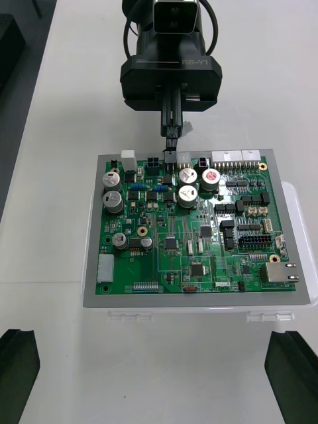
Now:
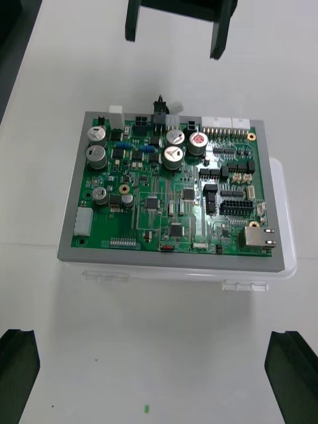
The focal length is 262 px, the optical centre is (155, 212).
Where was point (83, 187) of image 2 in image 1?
[102, 232]
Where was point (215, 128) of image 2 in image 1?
[226, 162]
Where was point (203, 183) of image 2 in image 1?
[219, 218]
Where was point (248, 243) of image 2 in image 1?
[270, 280]
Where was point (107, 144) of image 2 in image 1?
[122, 187]
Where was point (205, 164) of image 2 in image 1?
[219, 199]
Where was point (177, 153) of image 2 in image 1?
[192, 192]
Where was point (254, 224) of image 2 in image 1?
[274, 258]
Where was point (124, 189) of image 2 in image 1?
[142, 231]
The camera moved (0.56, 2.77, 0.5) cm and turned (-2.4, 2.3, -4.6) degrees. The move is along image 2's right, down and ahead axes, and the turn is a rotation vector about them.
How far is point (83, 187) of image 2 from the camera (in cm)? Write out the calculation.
In image 1: (102, 232)
Lens distortion: small
Corrected for the turn = (102, 232) rotated by (2.4, -2.3, 4.6) degrees = (90, 216)
Disparity in y = 216 − 187 = 29 px
Pixels from centre = 216 − 212 = 4 px
Depth = (focal length × move down − pixels from centre × move ahead) ÷ disparity = (262 × 2.77 − 4 × 0.5) ÷ 29 = (725.74 − 2) ÷ 29 = 723.74 ÷ 29 = 25.0 cm
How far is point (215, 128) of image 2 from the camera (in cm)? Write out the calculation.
In image 1: (226, 162)
Lens distortion: small
Corrected for the turn = (226, 162) rotated by (2.4, -2.3, 4.6) degrees = (220, 157)
Disparity in y = 157 − 128 = 29 px
Pixels from centre = 157 − 212 = -55 px
Depth = (focal length × move down − pixels from centre × move ahead) ÷ disparity = (262 × 2.77 − (-55) × 0.5) ÷ 29 = (725.74 − (-27.5)) ÷ 29 = 753.24 ÷ 29 = 26.0 cm
